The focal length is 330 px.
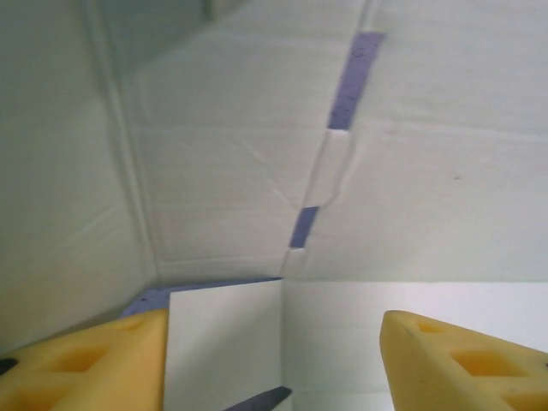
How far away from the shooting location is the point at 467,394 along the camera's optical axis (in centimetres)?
5.4

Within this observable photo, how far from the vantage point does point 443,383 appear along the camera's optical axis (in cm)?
6.0

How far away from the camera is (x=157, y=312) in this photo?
0.283 ft

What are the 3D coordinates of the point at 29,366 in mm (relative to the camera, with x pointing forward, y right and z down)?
(62, -46, 30)

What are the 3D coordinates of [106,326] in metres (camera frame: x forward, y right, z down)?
(0.077, -0.039, 0.028)

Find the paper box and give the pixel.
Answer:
[214, 171]

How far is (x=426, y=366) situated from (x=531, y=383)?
1.7 cm

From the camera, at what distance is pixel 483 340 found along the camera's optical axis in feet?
0.23

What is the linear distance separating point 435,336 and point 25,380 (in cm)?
8.1

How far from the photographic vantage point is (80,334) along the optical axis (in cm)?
7.4

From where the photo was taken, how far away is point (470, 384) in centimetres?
5.6

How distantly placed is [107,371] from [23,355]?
2.0cm

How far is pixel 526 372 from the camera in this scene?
0.06 m

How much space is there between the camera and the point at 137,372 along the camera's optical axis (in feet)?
0.23
